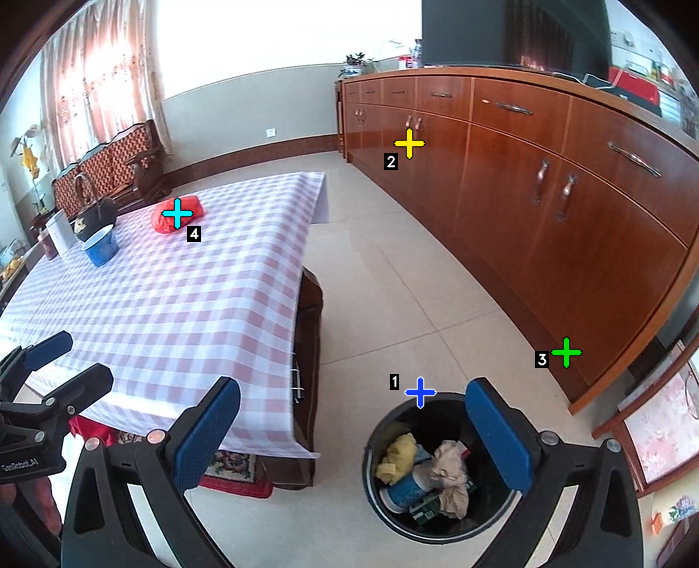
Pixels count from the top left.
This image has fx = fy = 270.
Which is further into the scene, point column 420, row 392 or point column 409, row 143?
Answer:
point column 409, row 143
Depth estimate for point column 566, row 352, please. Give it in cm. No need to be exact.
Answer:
57 cm
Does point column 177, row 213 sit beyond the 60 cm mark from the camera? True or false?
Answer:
false
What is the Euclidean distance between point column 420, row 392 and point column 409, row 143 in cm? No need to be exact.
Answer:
110 cm
